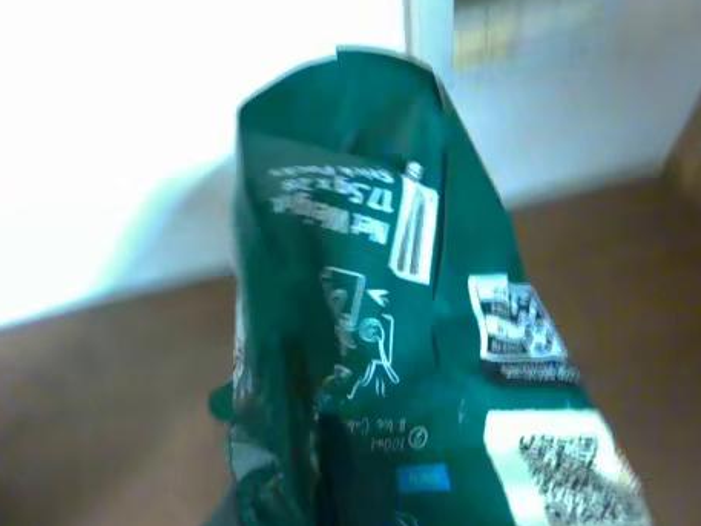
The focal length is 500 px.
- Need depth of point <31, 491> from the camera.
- Looks like 35.8 cm.
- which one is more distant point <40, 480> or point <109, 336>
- Point <109, 336> lies farther out.
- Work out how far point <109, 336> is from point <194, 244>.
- That's roughly 11.5 cm.
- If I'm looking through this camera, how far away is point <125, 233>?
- Looks like 39.9 cm.
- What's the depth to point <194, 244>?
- That's 42.8 cm.
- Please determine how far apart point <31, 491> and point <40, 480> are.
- Estimated: 0.9 cm.
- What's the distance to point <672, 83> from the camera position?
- It's about 39.5 cm away.
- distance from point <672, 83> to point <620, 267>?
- I'd say 14.4 cm.
